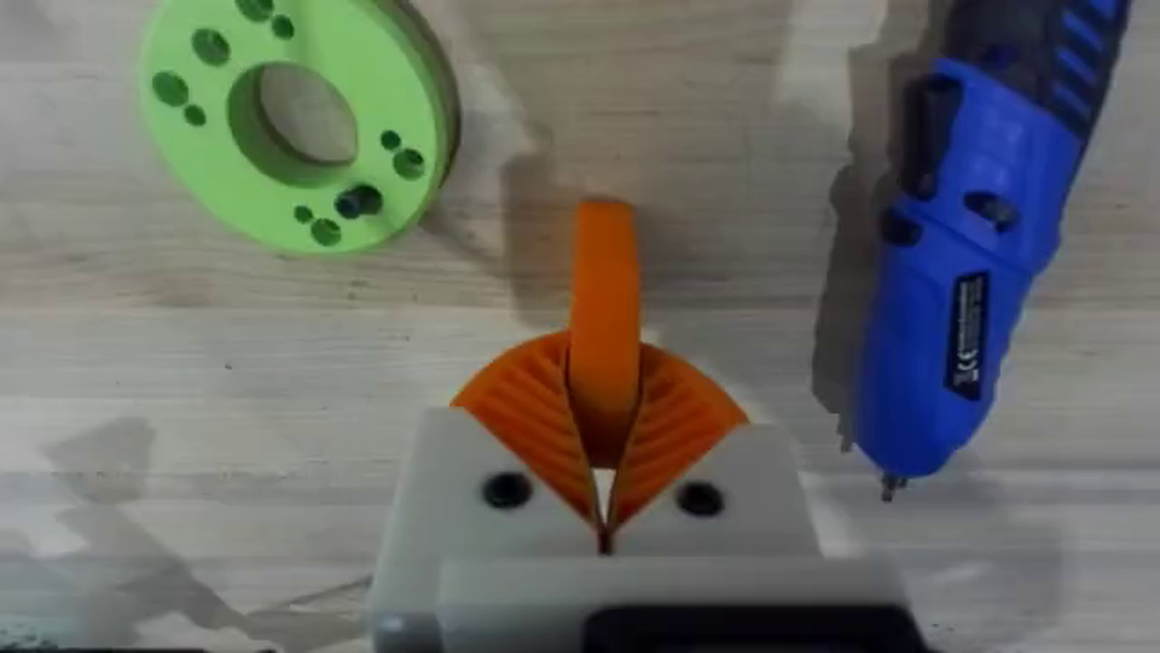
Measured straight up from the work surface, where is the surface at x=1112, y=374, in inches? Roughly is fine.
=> about 0 inches
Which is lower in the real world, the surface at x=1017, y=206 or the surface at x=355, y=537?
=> the surface at x=355, y=537
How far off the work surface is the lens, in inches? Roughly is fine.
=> about 8 inches
